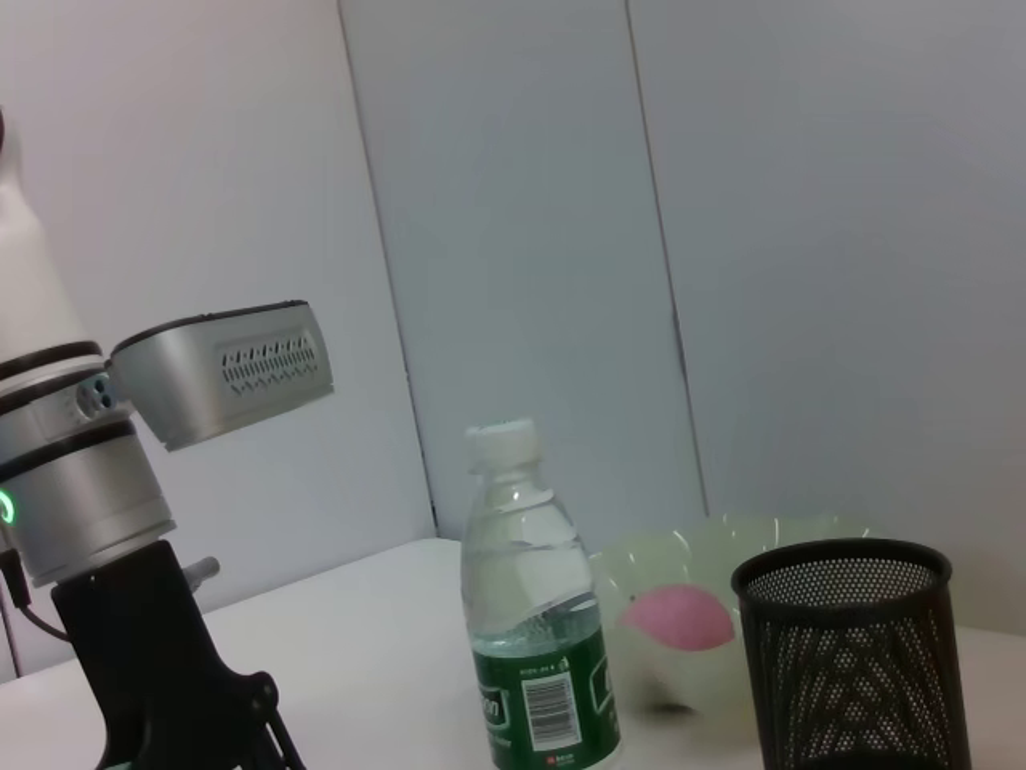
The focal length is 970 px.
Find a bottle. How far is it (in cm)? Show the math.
Pixel: (536, 620)
Endpoints: (465, 611), (593, 588)
Span in the image = √((593 − 465)² + (611 − 588)²) = 130 px
Actual span ≈ 5.6 cm
Depth = focal length × actual span ÷ span in the image = 970 × 5.6 ÷ 130 = 41.8 cm
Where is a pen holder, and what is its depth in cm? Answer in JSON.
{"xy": [847, 650], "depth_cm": 34.9}
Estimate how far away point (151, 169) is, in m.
0.864
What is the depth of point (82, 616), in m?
0.374
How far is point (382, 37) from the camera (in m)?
0.919
